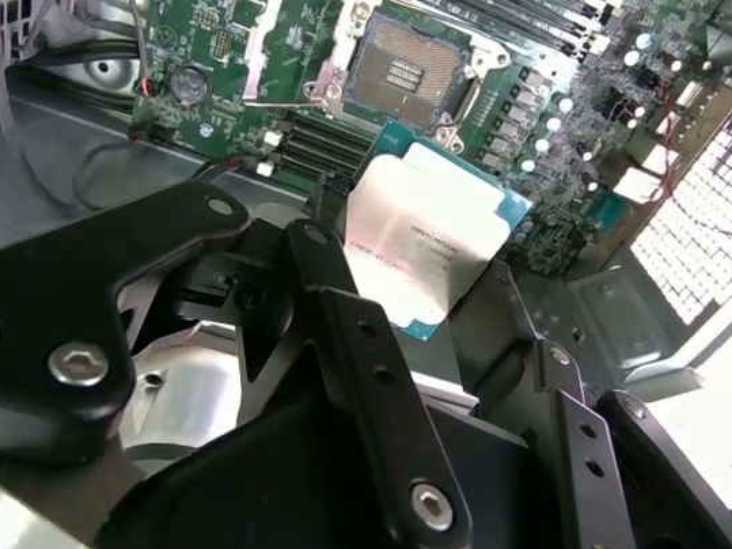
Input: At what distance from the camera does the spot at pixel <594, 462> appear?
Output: 8.8 cm
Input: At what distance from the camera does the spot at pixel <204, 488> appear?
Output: 6.1 cm
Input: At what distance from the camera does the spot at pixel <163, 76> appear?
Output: 30.8 cm
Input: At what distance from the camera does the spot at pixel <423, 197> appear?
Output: 14.3 cm
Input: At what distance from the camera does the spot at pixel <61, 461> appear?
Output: 6.2 cm
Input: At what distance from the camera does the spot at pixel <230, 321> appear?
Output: 11.2 cm
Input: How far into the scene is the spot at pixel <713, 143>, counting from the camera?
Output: 29.0 cm
